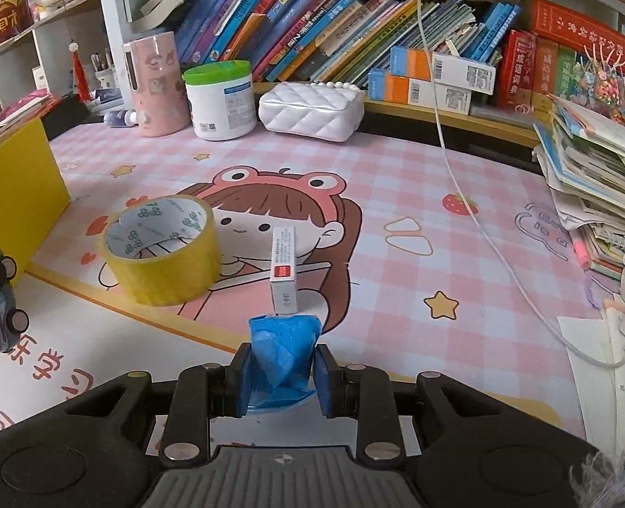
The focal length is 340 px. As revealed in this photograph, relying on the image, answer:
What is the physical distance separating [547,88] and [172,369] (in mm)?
637

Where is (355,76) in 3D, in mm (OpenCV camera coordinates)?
(71, -278, 482)

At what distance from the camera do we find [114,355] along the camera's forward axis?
7.55 inches

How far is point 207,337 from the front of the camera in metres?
0.206

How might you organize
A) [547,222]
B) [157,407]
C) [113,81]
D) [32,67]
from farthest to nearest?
[32,67] > [113,81] > [547,222] > [157,407]

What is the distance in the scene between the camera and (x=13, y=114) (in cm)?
56.8

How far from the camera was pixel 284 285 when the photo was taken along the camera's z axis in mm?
204

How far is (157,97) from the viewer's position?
43.5 cm

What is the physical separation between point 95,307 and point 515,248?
35.7cm

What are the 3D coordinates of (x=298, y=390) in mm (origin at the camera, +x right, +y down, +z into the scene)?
(-5, 53, 127)

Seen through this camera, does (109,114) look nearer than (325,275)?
No

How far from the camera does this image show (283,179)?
0.354m

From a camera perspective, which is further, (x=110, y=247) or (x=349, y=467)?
(x=110, y=247)

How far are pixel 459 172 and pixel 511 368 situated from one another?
257mm

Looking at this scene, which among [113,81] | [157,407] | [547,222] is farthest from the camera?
[113,81]

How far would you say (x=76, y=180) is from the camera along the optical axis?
38.5cm

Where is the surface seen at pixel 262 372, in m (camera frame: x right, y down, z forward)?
(-0.019, 0.045, 0.124)

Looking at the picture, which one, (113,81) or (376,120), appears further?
(113,81)

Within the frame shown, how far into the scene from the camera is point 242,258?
262 millimetres

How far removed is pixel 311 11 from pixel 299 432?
0.543m

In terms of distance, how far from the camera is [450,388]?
0.081 m

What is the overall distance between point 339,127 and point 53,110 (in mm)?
655

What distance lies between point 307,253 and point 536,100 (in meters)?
0.491
